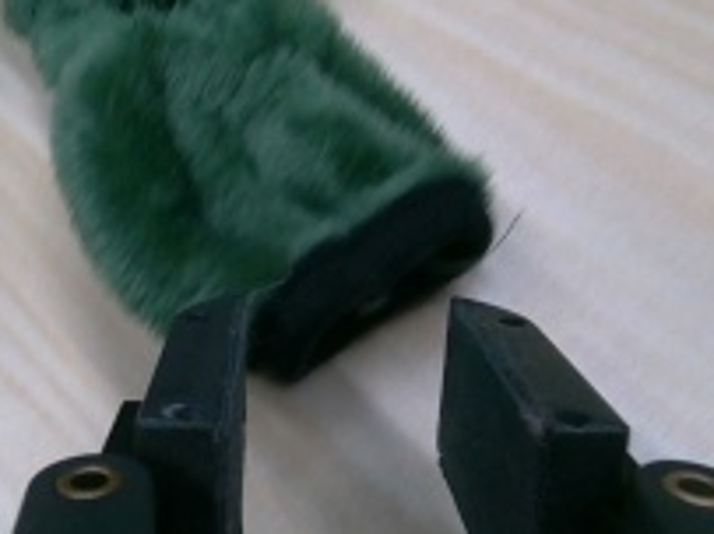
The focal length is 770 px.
> Less than 200 mm from the camera: is that where pixel (15, 486) is? Return JSON.
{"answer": true}
> Which is the more distant of pixel (557, 1) and pixel (82, 472)? Return JSON.
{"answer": "pixel (557, 1)"}
> I'm wondering how far pixel (462, 124) is from pixel (349, 391). Give it in mm. Return JSON.
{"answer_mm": 61}
> Distance from camera to pixel (462, 124): does it exceed 78 mm? Return JSON.
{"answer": true}
> the depth at pixel (328, 135) in mm? Return JSON.
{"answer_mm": 126}
> Camera-to-pixel (349, 391) range in mm? Return JSON.
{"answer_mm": 132}
